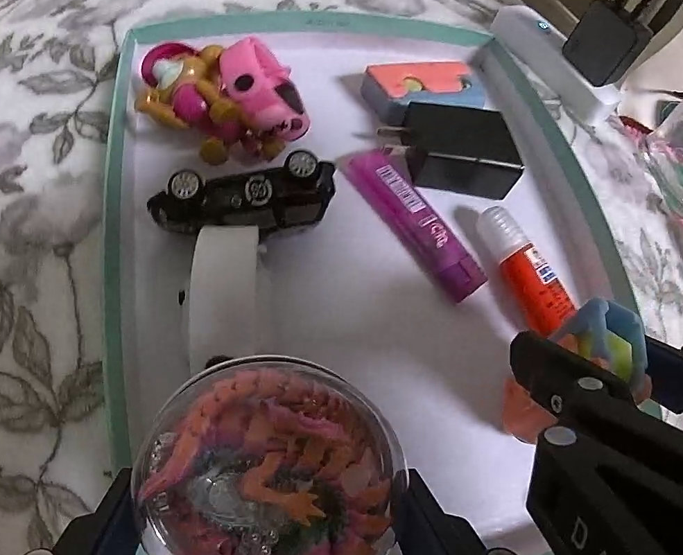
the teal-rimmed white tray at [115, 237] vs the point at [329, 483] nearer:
point at [329, 483]
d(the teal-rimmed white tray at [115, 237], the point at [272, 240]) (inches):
2.5
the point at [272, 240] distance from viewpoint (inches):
7.0
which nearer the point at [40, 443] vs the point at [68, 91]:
point at [40, 443]
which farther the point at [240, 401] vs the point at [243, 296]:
point at [243, 296]
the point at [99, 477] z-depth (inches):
5.0
